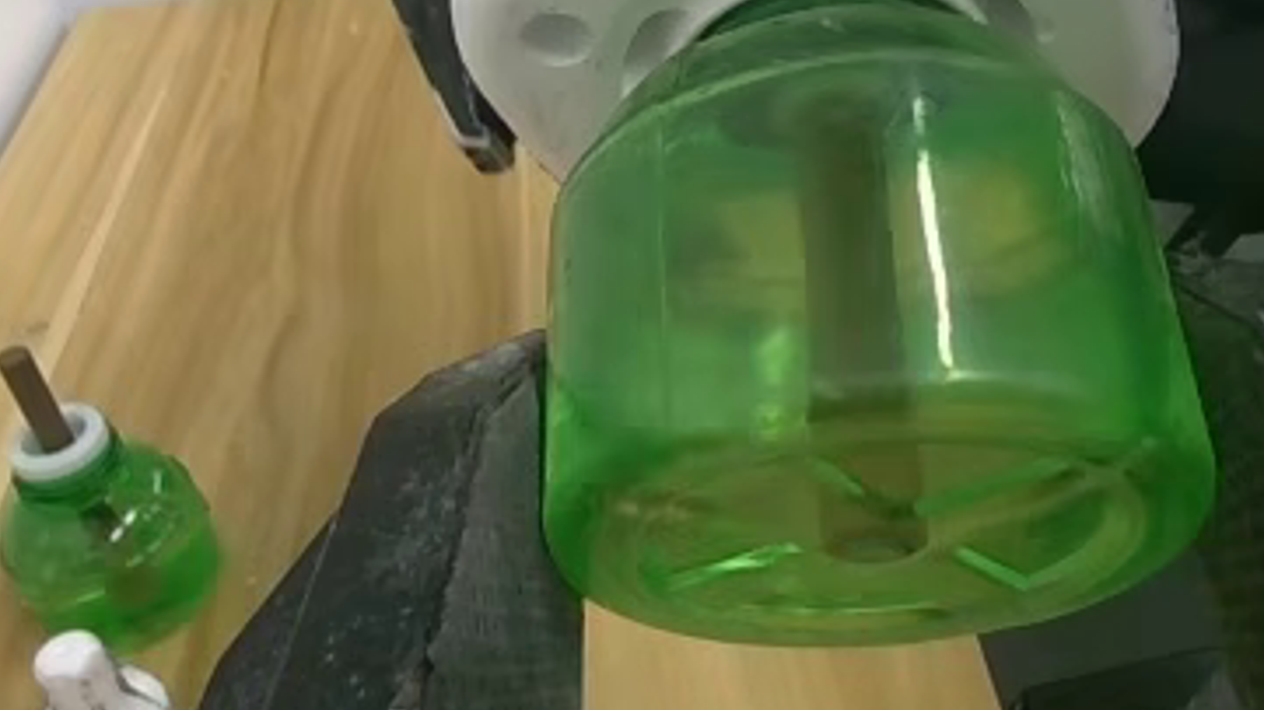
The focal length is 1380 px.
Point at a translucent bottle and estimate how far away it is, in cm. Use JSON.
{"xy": [870, 379], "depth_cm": 7.6}
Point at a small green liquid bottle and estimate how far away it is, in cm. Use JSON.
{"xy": [106, 529], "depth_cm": 30.2}
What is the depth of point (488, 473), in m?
0.081
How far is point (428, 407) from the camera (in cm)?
8.7
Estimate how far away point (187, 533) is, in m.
0.313
